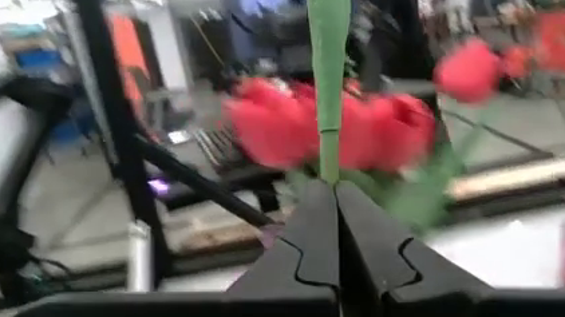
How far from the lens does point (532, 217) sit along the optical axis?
671 mm

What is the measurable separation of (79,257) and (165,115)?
1.875m

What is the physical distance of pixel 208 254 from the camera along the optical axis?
2.459 ft

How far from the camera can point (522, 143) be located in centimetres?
322.1

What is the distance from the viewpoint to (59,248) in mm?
3150

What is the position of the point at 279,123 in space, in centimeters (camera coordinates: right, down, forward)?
(-0.2, -1.8, 22.5)

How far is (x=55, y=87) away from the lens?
0.743m

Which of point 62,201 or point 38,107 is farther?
point 62,201

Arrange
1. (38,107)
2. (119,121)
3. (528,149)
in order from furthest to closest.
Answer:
(528,149) > (38,107) > (119,121)

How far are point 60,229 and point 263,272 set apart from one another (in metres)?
3.864

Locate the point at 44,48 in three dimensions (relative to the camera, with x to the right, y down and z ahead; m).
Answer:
(-2.370, -1.097, 4.258)

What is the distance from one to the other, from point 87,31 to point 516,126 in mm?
3793

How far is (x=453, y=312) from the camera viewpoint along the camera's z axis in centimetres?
4.4

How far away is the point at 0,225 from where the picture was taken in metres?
0.687

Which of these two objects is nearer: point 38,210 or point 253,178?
point 253,178

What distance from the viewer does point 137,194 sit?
0.664 metres

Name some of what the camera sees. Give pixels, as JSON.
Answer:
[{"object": "thin green stem", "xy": [328, 139]}]
